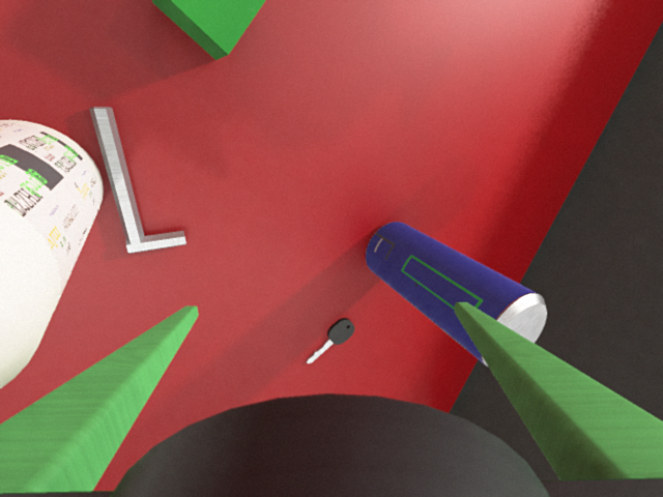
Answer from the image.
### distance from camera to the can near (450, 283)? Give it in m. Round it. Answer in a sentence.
The distance from the camera to the can near (450, 283) is 0.21 metres.

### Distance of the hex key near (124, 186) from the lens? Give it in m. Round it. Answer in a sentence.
The camera is separated from the hex key near (124, 186) by 0.18 metres.

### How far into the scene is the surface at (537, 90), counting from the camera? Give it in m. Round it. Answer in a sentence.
In this image, the depth of the surface at (537, 90) is roughly 0.30 metres.

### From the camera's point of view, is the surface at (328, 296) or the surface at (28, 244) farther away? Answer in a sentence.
Seen from the camera, of the surface at (28, 244) and the surface at (328, 296) the further one is the surface at (328, 296).

